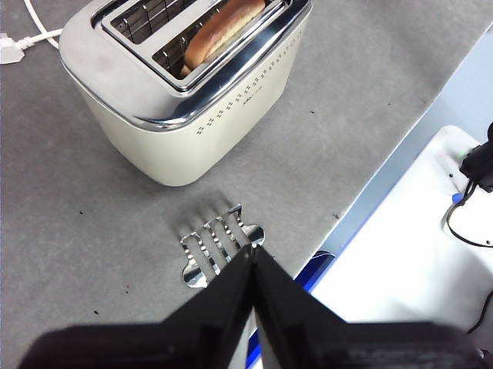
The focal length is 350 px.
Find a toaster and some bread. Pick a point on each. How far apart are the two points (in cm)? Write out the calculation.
Toaster: pixel (173, 123), depth: about 29.8 cm
Bread: pixel (236, 13), depth: about 31.3 cm
Gap across the image: about 11.4 cm
Depth gap = 31.3 - 29.8 = 1.5 cm
Distance = sqrt(gap across the image^2 + depth gap^2) = sqrt(11.4^2 + 1.5^2) = 11.5 cm
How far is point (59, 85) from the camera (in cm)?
49.5
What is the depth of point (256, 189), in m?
0.48
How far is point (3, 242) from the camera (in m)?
0.42
